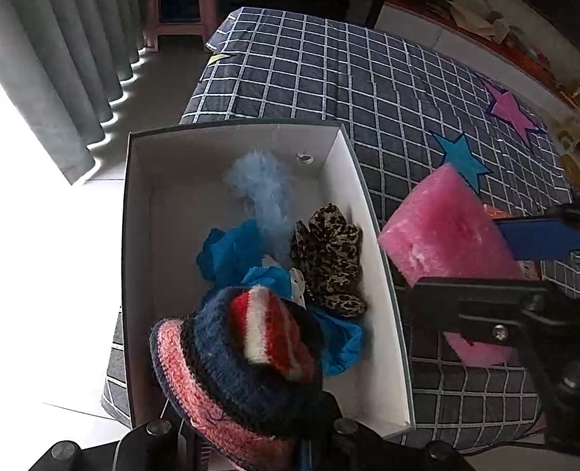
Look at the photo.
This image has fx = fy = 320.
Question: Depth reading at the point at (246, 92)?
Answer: Approximately 429 millimetres.

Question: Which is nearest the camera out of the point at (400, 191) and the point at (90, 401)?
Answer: Closer: the point at (400, 191)

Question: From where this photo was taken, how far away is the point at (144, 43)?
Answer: 1202 millimetres from the camera.

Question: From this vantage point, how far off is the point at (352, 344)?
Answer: Around 262 millimetres.

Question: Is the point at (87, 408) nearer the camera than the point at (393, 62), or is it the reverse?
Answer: The nearer one is the point at (393, 62).

